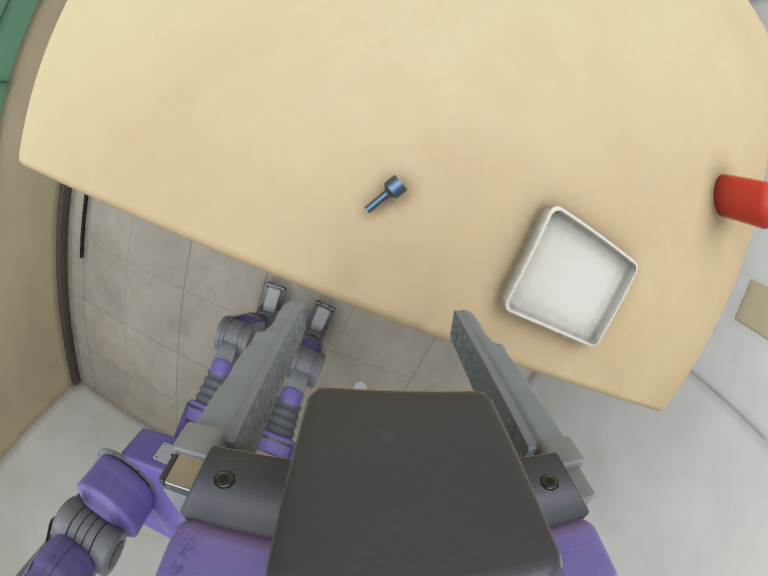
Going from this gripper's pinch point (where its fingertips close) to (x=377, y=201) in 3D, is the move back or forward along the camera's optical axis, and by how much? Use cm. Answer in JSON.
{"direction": "forward", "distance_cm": 3.4}

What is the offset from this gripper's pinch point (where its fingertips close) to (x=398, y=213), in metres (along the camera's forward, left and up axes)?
(0.046, -0.013, 0.070)

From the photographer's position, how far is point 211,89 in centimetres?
17.4

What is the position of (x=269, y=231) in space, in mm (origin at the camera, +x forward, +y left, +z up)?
(215, 85, 42)

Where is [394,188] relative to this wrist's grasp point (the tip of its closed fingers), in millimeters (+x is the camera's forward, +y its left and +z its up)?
(27, -9, 83)

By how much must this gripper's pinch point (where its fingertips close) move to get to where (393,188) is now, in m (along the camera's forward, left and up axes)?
(0.027, -0.009, 0.083)

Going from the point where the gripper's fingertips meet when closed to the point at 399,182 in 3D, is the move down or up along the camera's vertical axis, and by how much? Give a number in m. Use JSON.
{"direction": "up", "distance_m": 0.086}

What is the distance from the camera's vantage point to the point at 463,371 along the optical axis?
4.202 feet

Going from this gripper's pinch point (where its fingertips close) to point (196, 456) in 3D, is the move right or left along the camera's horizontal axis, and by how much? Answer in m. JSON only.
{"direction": "left", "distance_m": 0.044}

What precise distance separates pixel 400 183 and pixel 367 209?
28 mm

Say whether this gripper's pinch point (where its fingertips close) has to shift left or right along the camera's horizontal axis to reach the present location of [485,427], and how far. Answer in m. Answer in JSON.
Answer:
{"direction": "right", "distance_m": 0.018}

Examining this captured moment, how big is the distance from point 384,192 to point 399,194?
10 mm

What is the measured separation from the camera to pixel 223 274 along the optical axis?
1.100 metres

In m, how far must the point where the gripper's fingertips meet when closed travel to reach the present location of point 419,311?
0.079

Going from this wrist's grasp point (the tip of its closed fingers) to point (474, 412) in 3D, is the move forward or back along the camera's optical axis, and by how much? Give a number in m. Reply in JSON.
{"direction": "back", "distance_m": 0.124}

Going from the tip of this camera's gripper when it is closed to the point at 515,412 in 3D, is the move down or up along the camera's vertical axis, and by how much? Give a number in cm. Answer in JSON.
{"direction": "down", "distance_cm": 2.3}

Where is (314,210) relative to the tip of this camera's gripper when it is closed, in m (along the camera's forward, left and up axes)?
(0.044, 0.047, 0.073)

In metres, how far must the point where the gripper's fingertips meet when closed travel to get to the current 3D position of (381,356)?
1.103

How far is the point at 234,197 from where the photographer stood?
8.07 inches
